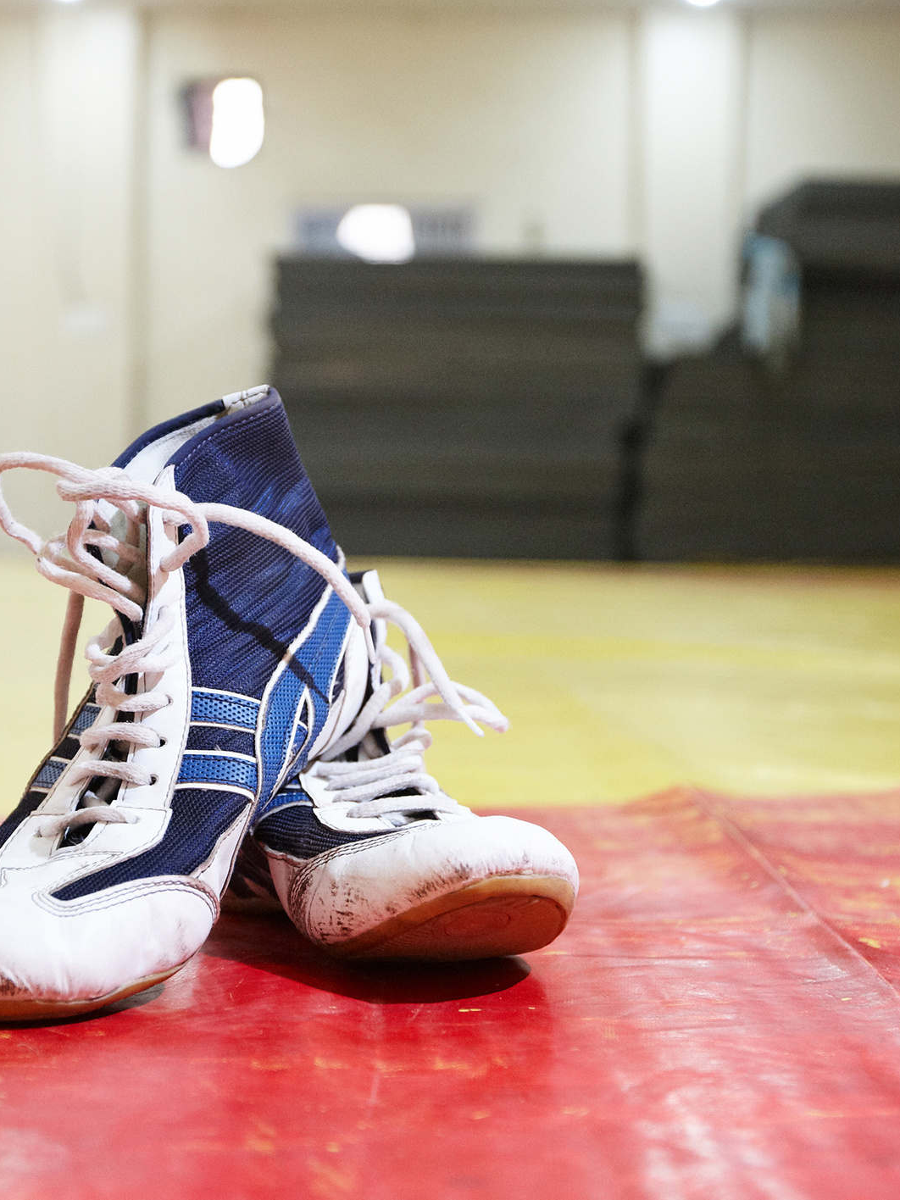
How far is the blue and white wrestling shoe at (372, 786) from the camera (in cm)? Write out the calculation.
Edges: (375, 571), (240, 894)
Actual size across the line of sight ≈ 17.6 cm
Apparent size = √((375 - 240)² + (894 - 571)²) = 350 px
Focal length ≈ 1340 px
Depth = focal length × actual size / apparent size = 1340 × 17.6 / 350 = 67.4 cm
